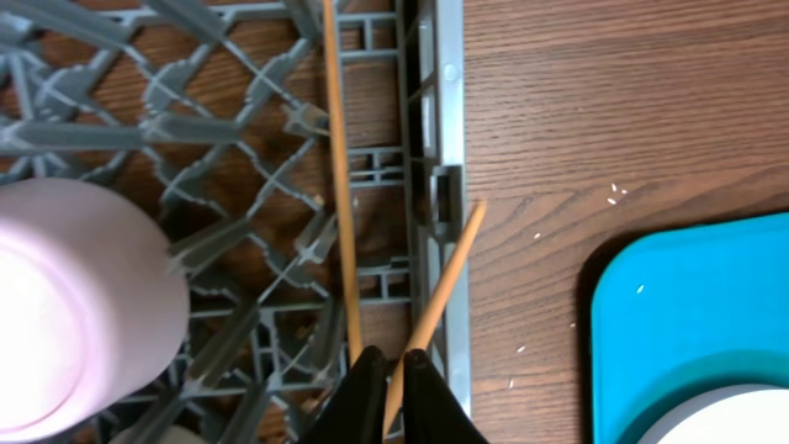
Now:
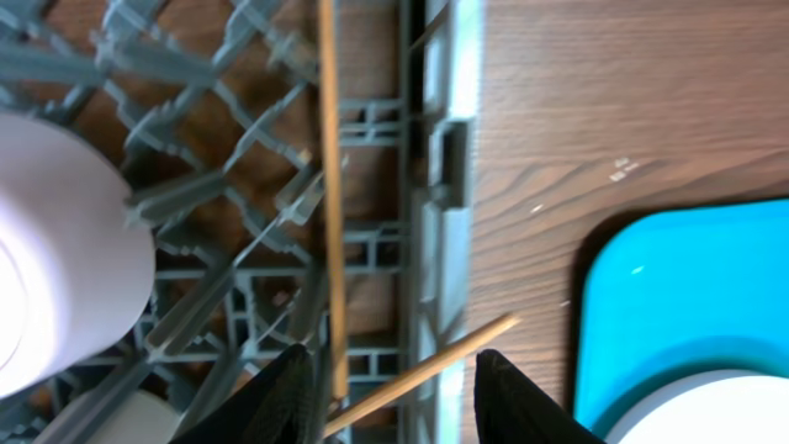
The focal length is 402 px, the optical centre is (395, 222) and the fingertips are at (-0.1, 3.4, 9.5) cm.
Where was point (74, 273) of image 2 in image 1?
[124, 316]
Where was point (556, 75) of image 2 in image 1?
[544, 112]
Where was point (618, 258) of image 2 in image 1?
[619, 279]
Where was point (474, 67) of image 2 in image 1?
[460, 117]
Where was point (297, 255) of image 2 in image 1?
[316, 291]
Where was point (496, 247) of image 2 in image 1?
[502, 273]
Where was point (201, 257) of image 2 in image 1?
[229, 296]
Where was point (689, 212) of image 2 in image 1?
[685, 231]
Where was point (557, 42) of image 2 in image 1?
[543, 82]
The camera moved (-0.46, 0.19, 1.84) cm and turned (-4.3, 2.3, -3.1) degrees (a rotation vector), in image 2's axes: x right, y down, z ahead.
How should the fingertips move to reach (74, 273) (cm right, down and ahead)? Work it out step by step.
In image 1: (124, 316)
Lens distortion: small
With the camera's turn undone = (124, 316) rotated by (4.3, -2.3, 3.1) degrees = (100, 272)
Shift in x = 100 - 74 = 26 px
Pixels from centre = 100 - 395 = -295 px
Depth = (focal length × move right - pixels from centre × move ahead) / shift = (402 × (-0.46) - (-295) × 1.84) / 26 = (-184.92 - (-542.8)) / 26 = 357.88 / 26 = 13.8 cm
Right of the camera ≈ -11.2 cm
Down from the camera ≈ 1.7 cm
Offset = (right, down, depth) - fingertips = (-11.2, 1.7, 13.8) - (-0.1, 3.4, 9.5) = (-11.1, -1.7, 4.3) cm
Between the fingers? no
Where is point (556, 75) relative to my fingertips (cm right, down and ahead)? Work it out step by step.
In image 1: (544, 112)
Lens distortion: small
With the camera's turn undone = (544, 112) rotated by (4.3, -2.3, 3.1) degrees = (536, 89)
Shift in x = 536 - 556 = -20 px
Pixels from centre = 536 - 395 = 141 px
Depth = (focal length × move right - pixels from centre × move ahead) / shift = (402 × (-0.46) - 141 × 1.84) / (-20) = (-184.92 - 259.44) / (-20) = -444.36 / (-20) = 22.2 cm
Right of the camera = (x - centre x) × depth / focal length = (556 - 395) × 22.2 / 402 = 8.9 cm
Down from the camera = (y - centre y) × depth / focal length = (75 - 222) × 22.2 / 402 = -8.1 cm
Offset = (right, down, depth) - fingertips = (8.9, -8.1, 22.2) - (-0.1, 3.4, 9.5) = (9.0, -11.5, 12.7) cm
Between the fingers? no
